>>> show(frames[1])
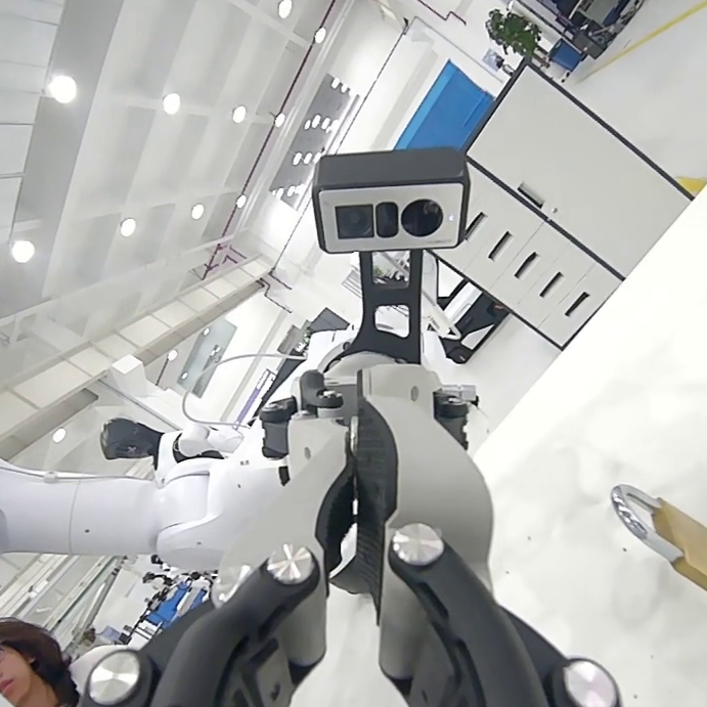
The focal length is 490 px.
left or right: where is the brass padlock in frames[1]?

right

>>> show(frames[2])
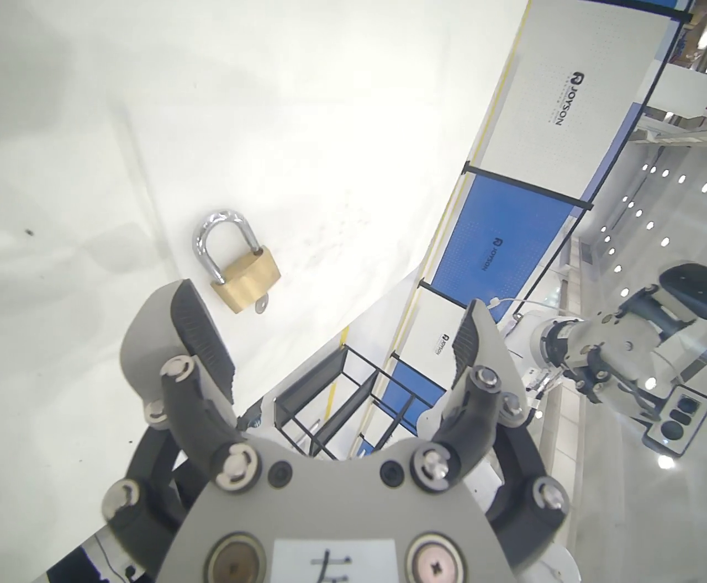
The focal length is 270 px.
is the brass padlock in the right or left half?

left

